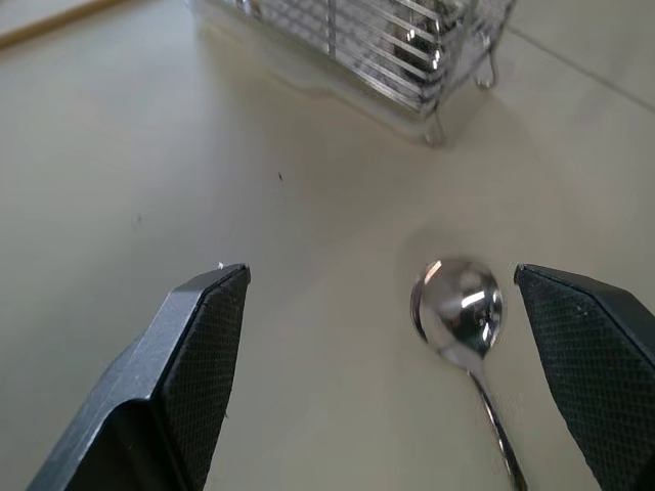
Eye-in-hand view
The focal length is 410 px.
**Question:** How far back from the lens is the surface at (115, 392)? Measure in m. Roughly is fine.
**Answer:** 0.06 m

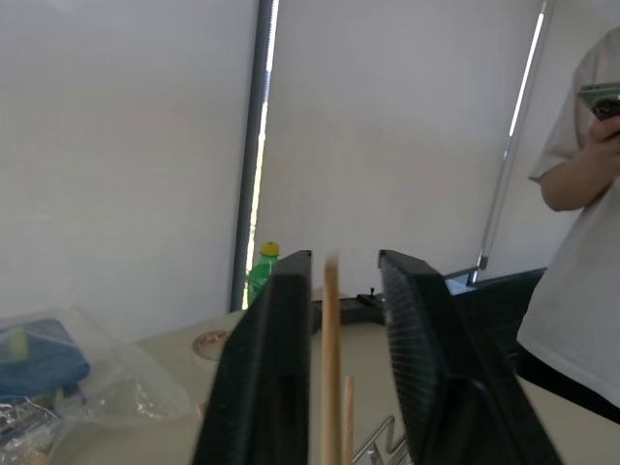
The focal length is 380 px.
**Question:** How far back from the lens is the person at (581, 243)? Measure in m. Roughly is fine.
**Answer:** 0.78 m

